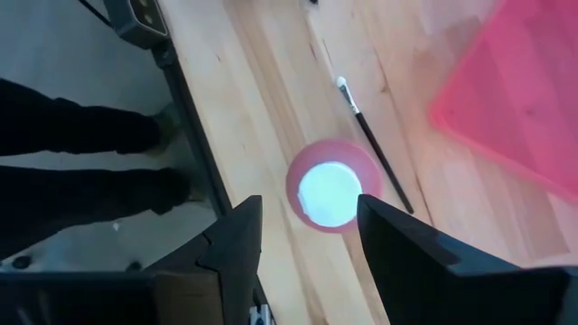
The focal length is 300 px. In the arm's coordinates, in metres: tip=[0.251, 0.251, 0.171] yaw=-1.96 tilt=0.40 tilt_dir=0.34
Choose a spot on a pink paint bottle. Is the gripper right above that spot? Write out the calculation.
Pink paint bottle: pixel (330, 187)
Where the gripper would land: (323, 200)
Offset right in the image ≈ 0.002 m
Offset up in the image ≈ 0.005 m
Image right, in the arm's axes = (cos(yaw), sin(yaw)) = (cos(-1.96), sin(-1.96)) = (-0.379, -0.925)
Image up, in the arm's axes = (-sin(yaw), cos(yaw)) = (0.925, -0.379)
Move = offset right × image right + offset up × image up = 0.002 × (-0.379, -0.925) + 0.005 × (0.925, -0.379) = (0.004, -0.004) m
Goal = tip + move = (0.251, 0.251) + (0.004, -0.004) = (0.255, 0.247) m
Distance to move = √(0.004² + (-0.004)²) = 0.006 m
Lined up (within 0.02 m)? 0.006 < 0.02, so yes
